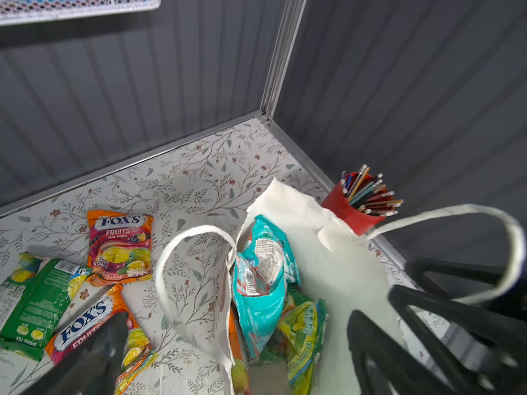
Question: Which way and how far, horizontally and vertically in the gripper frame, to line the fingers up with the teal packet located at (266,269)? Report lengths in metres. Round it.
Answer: 0.05 metres to the right, then 0.14 metres down

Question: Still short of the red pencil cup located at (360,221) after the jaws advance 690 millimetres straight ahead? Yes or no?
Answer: no

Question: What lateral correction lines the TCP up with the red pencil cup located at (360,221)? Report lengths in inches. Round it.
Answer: 10 inches to the right

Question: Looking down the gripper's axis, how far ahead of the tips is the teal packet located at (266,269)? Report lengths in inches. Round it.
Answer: 7 inches

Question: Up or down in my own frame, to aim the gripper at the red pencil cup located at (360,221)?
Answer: down

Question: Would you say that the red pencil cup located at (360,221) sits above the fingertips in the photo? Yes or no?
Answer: yes

